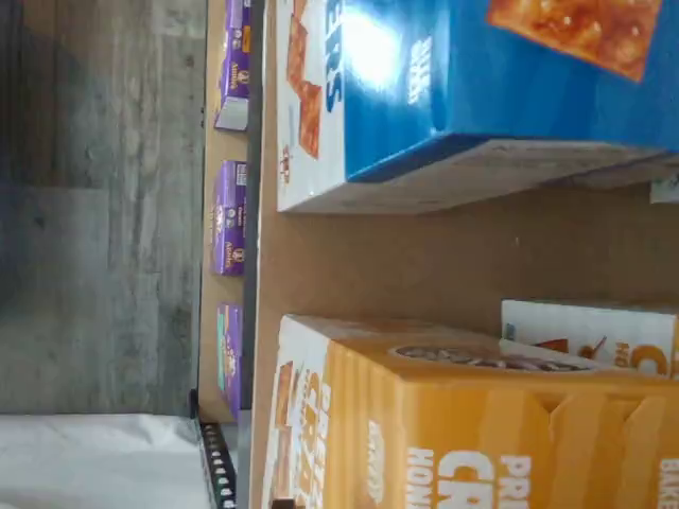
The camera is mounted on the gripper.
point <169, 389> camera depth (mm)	1014
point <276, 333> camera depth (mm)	327
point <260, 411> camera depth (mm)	325
